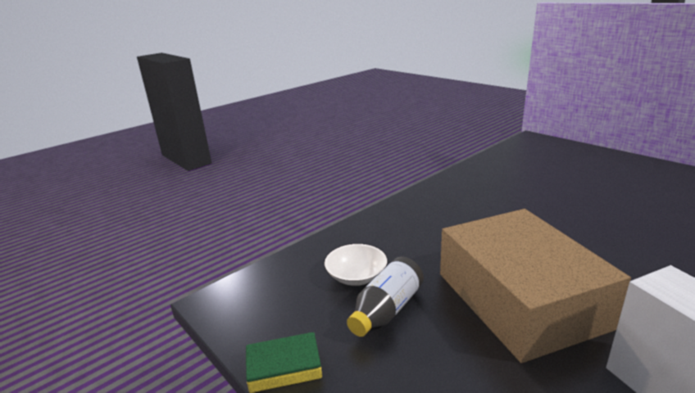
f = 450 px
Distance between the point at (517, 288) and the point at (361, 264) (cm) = 27.4
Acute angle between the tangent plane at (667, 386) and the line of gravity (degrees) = 0
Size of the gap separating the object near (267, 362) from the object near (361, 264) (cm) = 11.0
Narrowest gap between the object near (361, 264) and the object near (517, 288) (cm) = 8.5
